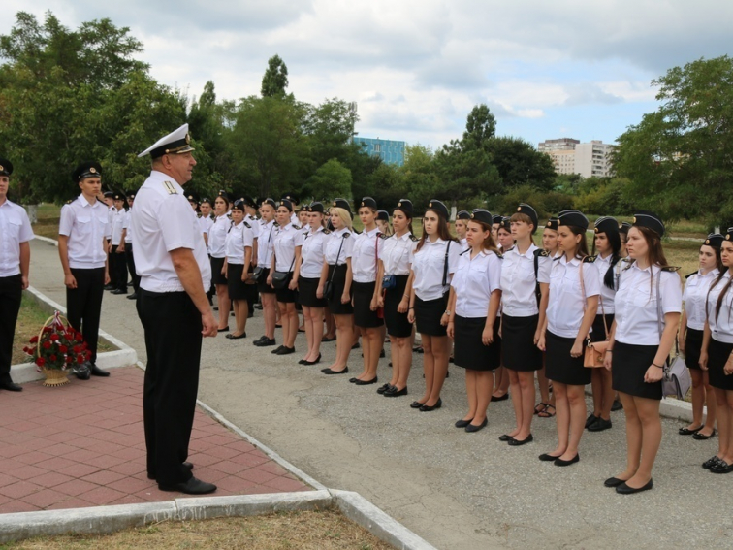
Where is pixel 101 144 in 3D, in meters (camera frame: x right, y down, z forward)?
(-11.67, -5.76, 30.59)

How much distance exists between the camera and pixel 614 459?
561 centimetres

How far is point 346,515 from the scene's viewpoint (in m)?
4.26

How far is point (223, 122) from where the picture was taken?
66806 millimetres

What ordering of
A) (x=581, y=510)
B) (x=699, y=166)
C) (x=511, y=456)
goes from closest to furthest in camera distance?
1. (x=581, y=510)
2. (x=511, y=456)
3. (x=699, y=166)

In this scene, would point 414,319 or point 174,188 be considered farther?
point 414,319

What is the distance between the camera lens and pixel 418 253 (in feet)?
22.7

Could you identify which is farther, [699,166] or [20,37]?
[20,37]

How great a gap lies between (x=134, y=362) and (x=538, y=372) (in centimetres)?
454

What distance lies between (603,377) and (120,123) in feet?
92.3

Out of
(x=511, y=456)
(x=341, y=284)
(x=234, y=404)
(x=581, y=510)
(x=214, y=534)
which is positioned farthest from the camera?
(x=341, y=284)

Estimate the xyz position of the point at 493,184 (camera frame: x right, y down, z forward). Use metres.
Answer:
(9.79, -6.93, 53.66)

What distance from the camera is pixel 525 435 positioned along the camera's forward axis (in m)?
5.92

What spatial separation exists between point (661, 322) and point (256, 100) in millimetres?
49613

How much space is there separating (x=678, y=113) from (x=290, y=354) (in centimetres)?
2666

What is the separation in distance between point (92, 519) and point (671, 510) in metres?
3.59

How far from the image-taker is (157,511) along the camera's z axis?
3973 mm

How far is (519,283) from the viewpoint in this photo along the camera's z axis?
19.6 feet

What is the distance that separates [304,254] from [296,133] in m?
47.7

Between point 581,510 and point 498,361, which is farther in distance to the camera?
point 498,361

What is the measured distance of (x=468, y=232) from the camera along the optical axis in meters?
6.22

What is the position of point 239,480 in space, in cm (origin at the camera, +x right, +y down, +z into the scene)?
(-84, 137, 463)

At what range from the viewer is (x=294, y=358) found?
29.6ft
